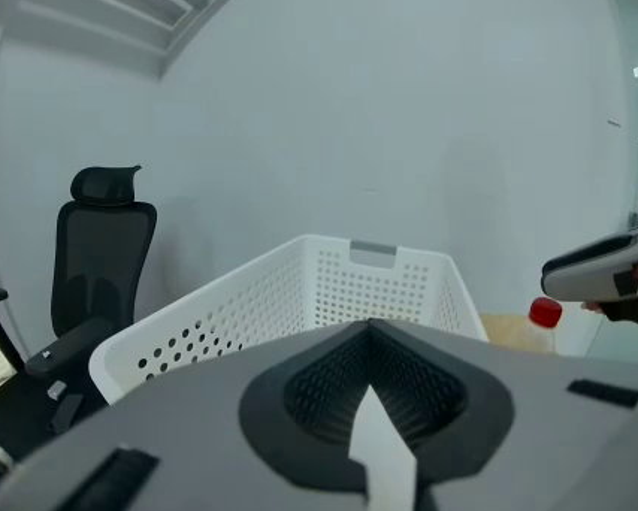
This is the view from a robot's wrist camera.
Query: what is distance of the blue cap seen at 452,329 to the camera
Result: The camera can't see the blue cap from here.
Query: Point to the basket, then give the depth in centimetres.
Result: 310,296, 43.3 cm
